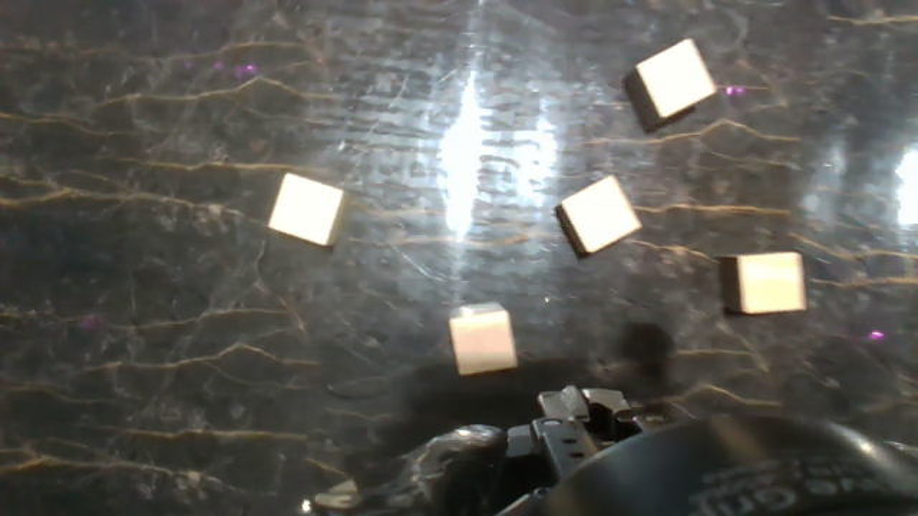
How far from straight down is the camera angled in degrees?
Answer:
0
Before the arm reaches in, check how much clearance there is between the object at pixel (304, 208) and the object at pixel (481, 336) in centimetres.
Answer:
7.1
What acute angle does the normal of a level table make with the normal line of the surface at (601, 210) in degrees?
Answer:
3
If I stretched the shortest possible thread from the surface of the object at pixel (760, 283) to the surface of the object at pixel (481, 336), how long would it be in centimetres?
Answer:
11.7
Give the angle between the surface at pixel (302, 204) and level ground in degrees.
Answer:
1
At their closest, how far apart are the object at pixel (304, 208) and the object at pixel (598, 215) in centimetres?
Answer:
10.9
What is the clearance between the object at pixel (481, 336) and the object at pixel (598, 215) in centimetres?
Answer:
4.9
